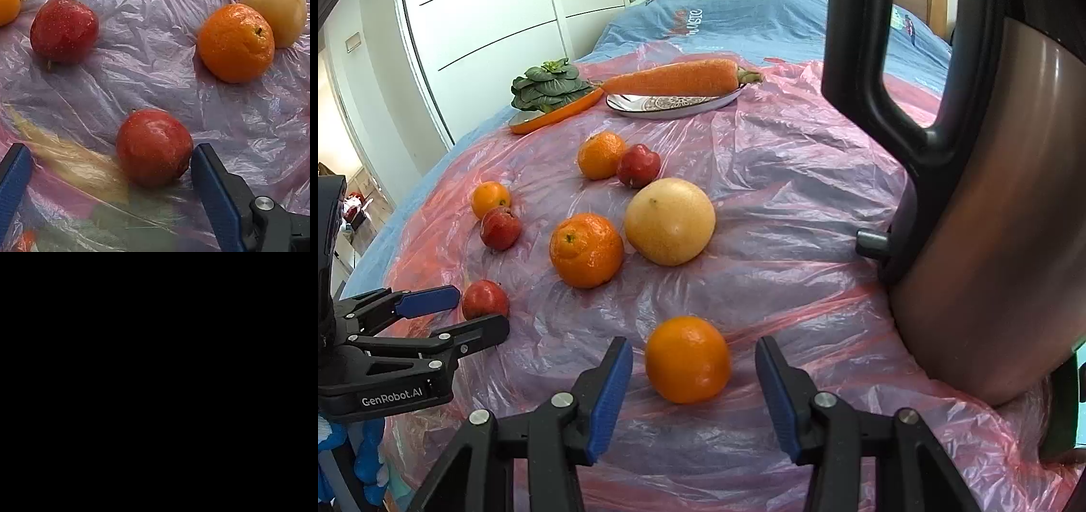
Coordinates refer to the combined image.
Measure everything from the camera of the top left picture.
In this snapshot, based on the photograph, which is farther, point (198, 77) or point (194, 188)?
point (198, 77)

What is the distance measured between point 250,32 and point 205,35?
0.084 feet

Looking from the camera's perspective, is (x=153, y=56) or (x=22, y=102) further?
(x=153, y=56)

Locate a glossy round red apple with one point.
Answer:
(154, 147)

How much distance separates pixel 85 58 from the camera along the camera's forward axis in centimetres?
13.5

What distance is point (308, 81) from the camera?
164 mm

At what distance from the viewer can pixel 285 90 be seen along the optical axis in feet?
0.52

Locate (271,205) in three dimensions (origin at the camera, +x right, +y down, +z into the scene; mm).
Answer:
(39, 27, 82)

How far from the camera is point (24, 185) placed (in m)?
0.10

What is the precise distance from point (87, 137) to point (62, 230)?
0.04 m

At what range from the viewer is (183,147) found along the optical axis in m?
0.11

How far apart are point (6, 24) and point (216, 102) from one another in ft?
0.41

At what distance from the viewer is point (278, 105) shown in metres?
0.15

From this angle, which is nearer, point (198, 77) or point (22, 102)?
point (22, 102)

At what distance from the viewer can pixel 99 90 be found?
0.428ft

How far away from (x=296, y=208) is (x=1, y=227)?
133 mm

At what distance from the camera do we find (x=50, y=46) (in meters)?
0.12

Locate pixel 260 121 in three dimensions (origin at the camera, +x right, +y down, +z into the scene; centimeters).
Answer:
(5.9, -0.1, 14.5)
